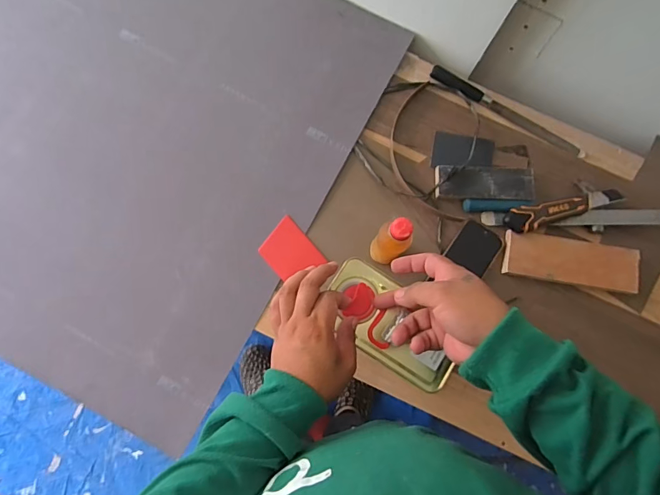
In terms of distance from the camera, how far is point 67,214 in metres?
0.733

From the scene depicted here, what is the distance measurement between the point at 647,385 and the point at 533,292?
0.258m

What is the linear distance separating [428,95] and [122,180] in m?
0.590

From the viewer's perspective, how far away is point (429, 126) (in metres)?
0.775

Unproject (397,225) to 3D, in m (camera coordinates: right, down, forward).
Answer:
(0.093, -0.030, 0.563)

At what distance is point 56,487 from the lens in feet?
3.882

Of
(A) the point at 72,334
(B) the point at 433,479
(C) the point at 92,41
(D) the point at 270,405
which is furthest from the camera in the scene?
(C) the point at 92,41

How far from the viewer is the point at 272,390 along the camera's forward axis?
0.393m

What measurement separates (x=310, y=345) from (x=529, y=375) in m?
0.192

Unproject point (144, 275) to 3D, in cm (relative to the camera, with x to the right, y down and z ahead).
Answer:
(-32.4, 4.8, 71.4)

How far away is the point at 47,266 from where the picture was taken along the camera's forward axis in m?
0.719

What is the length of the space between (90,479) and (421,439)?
49.39 inches

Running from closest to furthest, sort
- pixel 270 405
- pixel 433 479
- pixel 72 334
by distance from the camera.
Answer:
pixel 433 479
pixel 270 405
pixel 72 334

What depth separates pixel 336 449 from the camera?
0.349 meters

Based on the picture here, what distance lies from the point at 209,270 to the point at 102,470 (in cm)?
89.4

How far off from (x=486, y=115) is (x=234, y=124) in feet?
1.557

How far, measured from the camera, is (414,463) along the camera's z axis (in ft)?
1.013

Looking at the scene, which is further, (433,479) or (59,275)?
(59,275)

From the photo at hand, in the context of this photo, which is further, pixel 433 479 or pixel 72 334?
pixel 72 334

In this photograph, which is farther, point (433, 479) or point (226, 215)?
point (226, 215)

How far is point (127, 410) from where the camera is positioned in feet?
2.252

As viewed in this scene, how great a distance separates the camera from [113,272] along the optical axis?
0.719 m

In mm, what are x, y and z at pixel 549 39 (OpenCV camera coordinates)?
(396, -376, 741)
